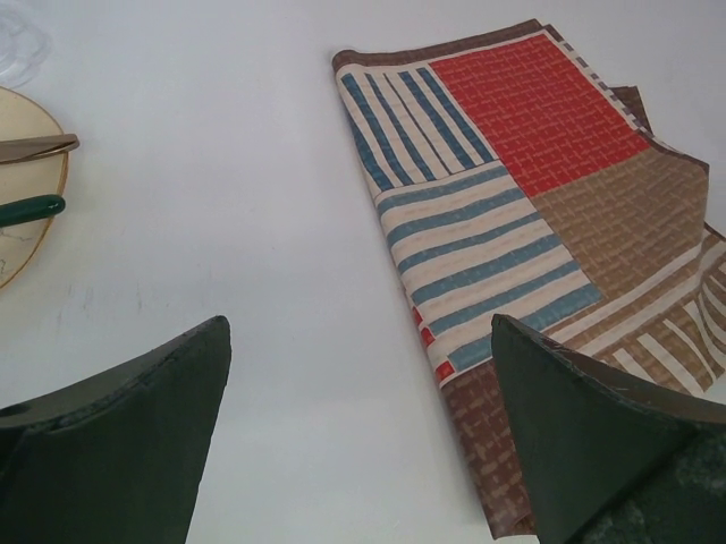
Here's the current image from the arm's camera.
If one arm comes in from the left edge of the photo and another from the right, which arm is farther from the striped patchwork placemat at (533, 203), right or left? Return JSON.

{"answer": "left"}

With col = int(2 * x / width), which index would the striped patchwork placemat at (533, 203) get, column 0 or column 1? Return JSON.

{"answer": "column 1"}

